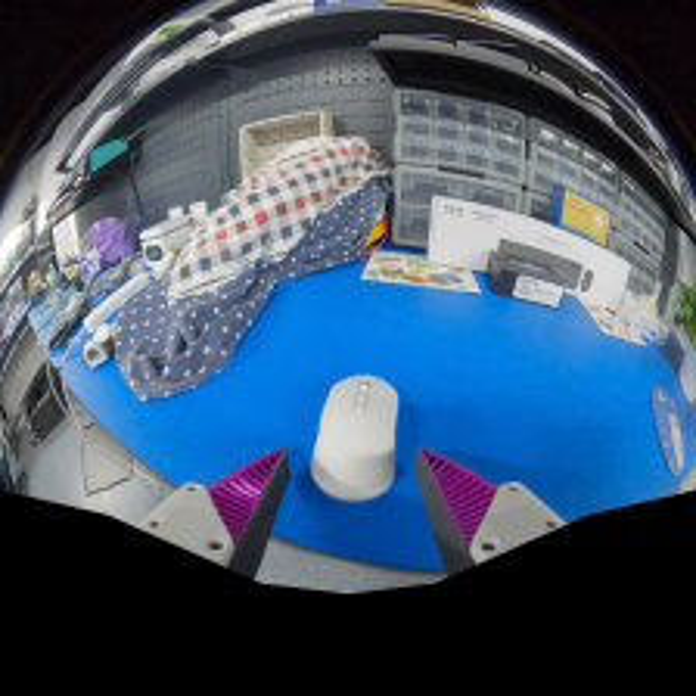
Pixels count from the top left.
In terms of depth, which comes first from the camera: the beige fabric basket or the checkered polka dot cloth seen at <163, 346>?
The checkered polka dot cloth

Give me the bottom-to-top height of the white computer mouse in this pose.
0.031 metres

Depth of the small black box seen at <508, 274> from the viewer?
0.391 metres

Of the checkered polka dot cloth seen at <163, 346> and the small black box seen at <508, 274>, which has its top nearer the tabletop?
The small black box

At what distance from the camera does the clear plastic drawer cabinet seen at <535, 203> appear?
0.406 metres

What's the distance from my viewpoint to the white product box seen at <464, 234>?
0.455 metres

